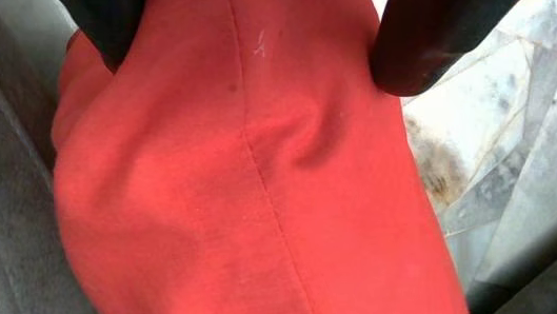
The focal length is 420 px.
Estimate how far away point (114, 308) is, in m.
0.087
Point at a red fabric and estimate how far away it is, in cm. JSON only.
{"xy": [245, 215], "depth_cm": 8.0}
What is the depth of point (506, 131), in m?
0.851
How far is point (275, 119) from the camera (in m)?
0.077
